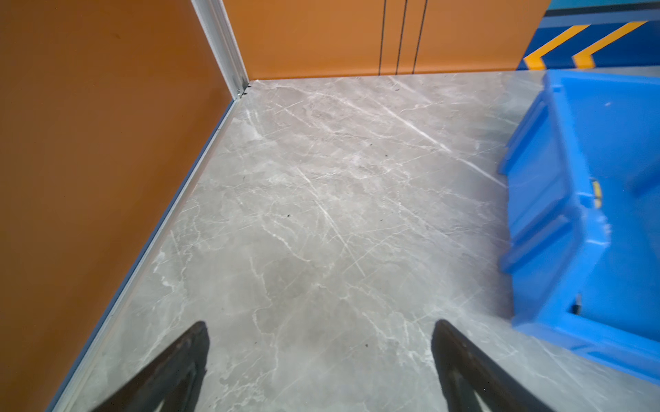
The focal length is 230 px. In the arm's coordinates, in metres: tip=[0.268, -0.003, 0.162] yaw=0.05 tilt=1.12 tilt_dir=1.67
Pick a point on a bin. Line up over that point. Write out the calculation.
Bin: at (581, 165)
Going straight down, the gripper lands at: (337, 367)
Gap right in the picture ~ 0.195 m
Gap up in the picture ~ 0.107 m
Picture right, in the arm's axes = (cos(yaw), sin(yaw)) = (cos(0.05), sin(0.05)) = (0.999, 0.050)
Picture up, in the arm's axes = (-sin(yaw), cos(yaw)) = (-0.050, 0.999)
Move = gap right * picture right + gap up * picture up = 0.195 * (0.999, 0.050) + 0.107 * (-0.050, 0.999) = (0.189, 0.117) m
Goal = tip + move = (0.268, -0.003) + (0.189, 0.117) = (0.457, 0.114) m
Distance to move = sqrt(0.189**2 + 0.117**2) = 0.222 m
Lined up before moving (within 0.02 m)? 0.222 >= 0.02, so no
